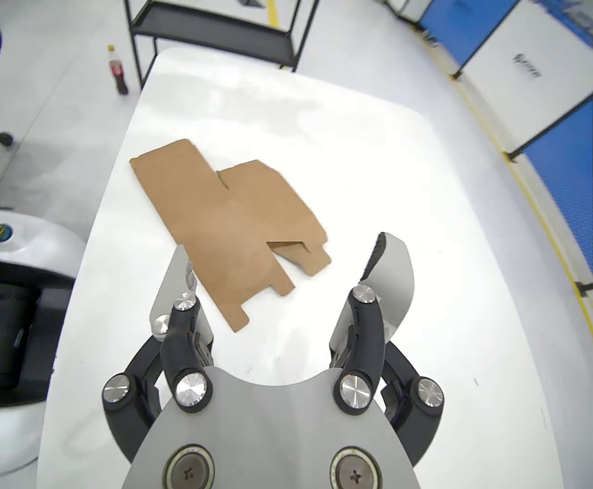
Input: What depth would a depth sensor at the camera report for the point at (343, 33) (mm)? Answer in a sentence.
Output: The depth of the point at (343, 33) is 2209 millimetres.
Input: From the camera's point of view, is the point at (305, 59) or the point at (51, 287) farther away? Answer in a sentence.
Output: Ranking the point at (51, 287) and the point at (305, 59) by depth, the farther comes out as the point at (305, 59).
Input: distance camera the point at (429, 105)
Report lengths in mm. Answer in a sentence.
Output: Measured from the camera, the point at (429, 105) is 2024 millimetres away.
Input: What is the depth value of the point at (57, 341) (mm)? Answer in a sentence.
Output: The point at (57, 341) lies at roughly 513 millimetres from the camera.
Input: Report the depth value at the point at (461, 319). Report lengths in mm. Answer in a sentence.
Output: The z-distance from the camera to the point at (461, 319) is 292 millimetres.
Input: Give me the depth of the point at (305, 196). Report lengths in mm. Answer in a sentence.
Output: In camera coordinates, the point at (305, 196) has a depth of 308 millimetres.
Input: Find the distance between the point at (51, 287) and the point at (429, 105). Report lengths in mm. Answer in a sentence.
Output: The direct distance between the point at (51, 287) and the point at (429, 105) works out to 2919 millimetres.
